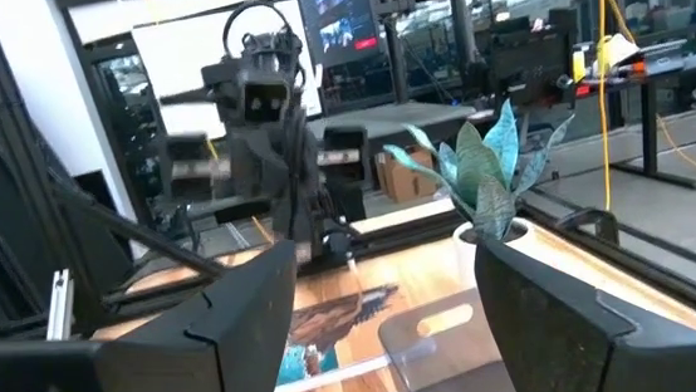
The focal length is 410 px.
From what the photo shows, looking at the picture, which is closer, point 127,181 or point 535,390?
point 535,390

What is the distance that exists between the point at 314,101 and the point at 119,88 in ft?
5.30

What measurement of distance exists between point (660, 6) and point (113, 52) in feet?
15.46

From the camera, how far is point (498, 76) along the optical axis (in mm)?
2109

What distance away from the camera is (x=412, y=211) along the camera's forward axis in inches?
32.04

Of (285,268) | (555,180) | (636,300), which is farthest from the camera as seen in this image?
(555,180)

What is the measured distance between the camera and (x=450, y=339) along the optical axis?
0.44 m

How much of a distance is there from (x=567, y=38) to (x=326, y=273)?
2.17 m

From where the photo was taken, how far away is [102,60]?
315.2 centimetres

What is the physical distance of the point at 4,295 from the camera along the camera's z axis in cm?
228.5

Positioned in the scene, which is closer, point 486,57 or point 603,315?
point 603,315

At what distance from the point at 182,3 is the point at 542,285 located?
3456 mm

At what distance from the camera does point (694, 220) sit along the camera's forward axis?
83.36 inches

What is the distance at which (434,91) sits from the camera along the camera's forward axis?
3.54 meters

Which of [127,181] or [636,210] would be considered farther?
[127,181]

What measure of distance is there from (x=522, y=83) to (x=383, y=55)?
1.41 metres

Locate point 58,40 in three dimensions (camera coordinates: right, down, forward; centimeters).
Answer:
(-204.4, -109.5, 281.7)

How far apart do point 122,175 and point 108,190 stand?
267mm

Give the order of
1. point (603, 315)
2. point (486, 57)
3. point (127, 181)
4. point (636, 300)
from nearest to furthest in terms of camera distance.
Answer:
point (603, 315) → point (636, 300) → point (486, 57) → point (127, 181)

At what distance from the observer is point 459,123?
3.488 ft

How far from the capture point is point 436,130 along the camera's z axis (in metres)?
1.03

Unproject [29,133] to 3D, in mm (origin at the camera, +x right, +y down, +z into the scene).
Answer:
(-441, -86, 557)

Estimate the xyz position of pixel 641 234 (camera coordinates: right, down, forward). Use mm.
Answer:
(1504, 196, 2050)
